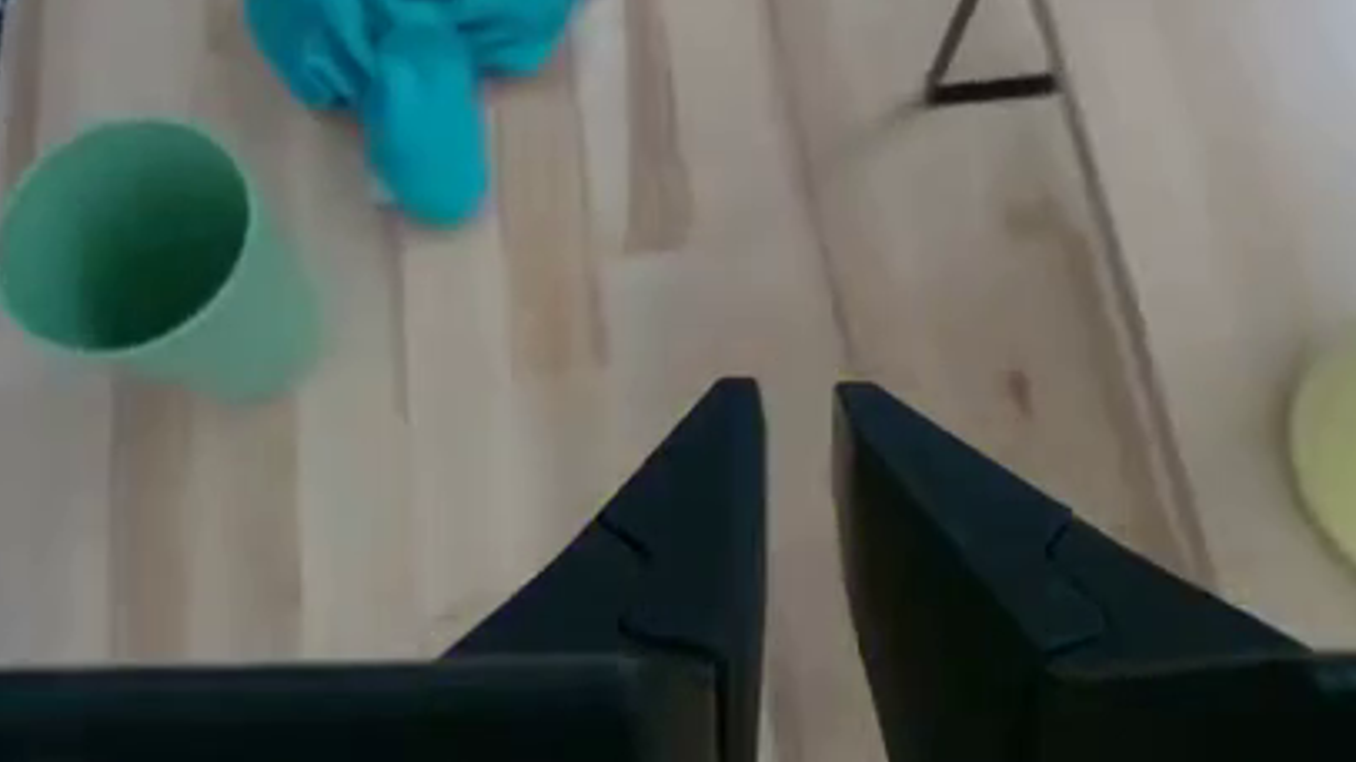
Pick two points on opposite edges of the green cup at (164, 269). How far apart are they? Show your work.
True span ~ 8.4 cm
Edge pixels: (135, 369), (204, 135)
Span in the image = sqrt((204 - 135)**2 + (369 - 135)**2) = 244 px
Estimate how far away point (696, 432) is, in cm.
9.1
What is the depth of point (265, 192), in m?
0.50
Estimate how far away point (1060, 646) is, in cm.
6.0
